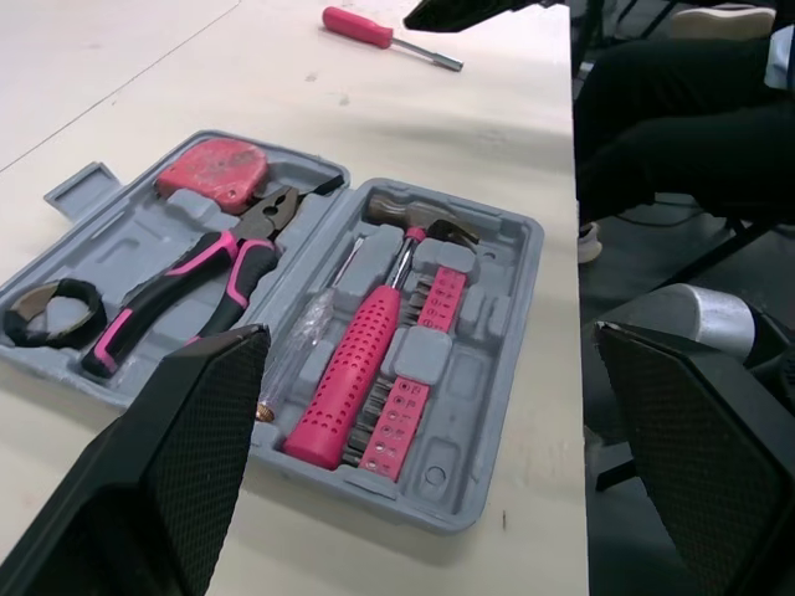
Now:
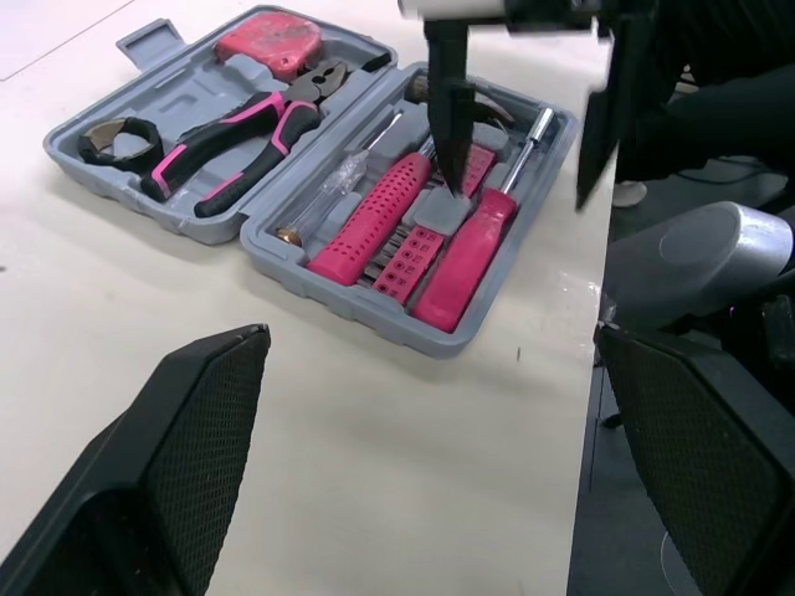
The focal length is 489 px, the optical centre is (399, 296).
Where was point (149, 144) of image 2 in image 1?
[89, 311]
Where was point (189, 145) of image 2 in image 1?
[135, 308]
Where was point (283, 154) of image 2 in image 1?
[242, 306]
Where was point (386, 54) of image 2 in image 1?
[339, 175]
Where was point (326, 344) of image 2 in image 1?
[315, 539]
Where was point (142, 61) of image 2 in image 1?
[74, 212]
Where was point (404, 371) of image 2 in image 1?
[408, 560]
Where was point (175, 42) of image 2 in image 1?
[111, 185]
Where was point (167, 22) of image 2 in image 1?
[100, 166]
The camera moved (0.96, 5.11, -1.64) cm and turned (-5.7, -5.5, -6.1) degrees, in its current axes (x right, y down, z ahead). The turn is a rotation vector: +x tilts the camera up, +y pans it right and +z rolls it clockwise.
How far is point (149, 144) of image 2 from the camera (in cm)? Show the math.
In image 1: (89, 311)
Lens distortion: small
With the camera's turn undone = (89, 311) rotated by (5.7, 5.5, 6.1) degrees = (152, 234)
Parallax in y = 234 − 144 = 90 px
Pixels from centre = 234 − 296 = -62 px
Depth = (focal length × move down − pixels from centre × move ahead) / parallax = (489 × 5.11 − (-62) × (-1.64)) / 90 = (2498.79 − 101.68) / 90 = 2397.11 / 90 = 26.6 cm
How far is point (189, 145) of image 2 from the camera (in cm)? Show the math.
In image 1: (135, 308)
Lens distortion: small
With the camera's turn undone = (135, 308) rotated by (5.7, 5.5, 6.1) degrees = (194, 235)
Parallax in y = 235 − 145 = 90 px
Pixels from centre = 235 − 296 = -61 px
Depth = (focal length × move down − pixels from centre × move ahead) / parallax = (489 × 5.11 − (-61) × (-1.64)) / 90 = (2498.79 − 100.04) / 90 = 2398.75 / 90 = 26.7 cm
